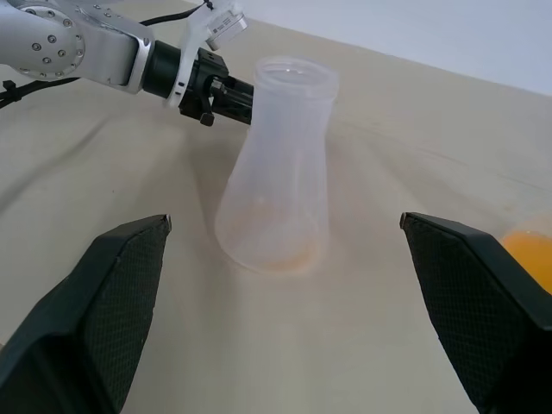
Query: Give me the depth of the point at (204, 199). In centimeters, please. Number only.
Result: 28.8
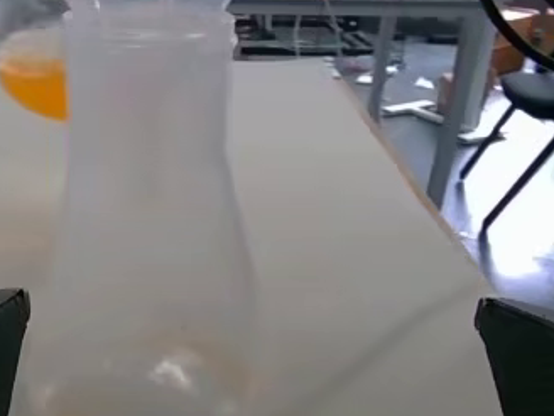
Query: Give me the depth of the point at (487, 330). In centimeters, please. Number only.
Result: 10.4
